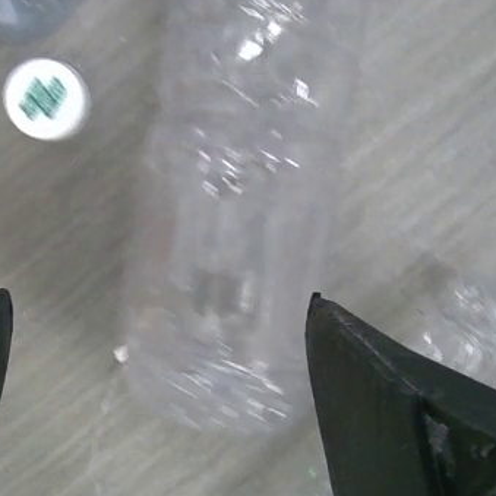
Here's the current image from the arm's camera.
The white bottle cap located at (46, 88) is at a depth of 0.232 meters.
The white bottle cap located at (46, 88) is roughly 0.031 meters across.
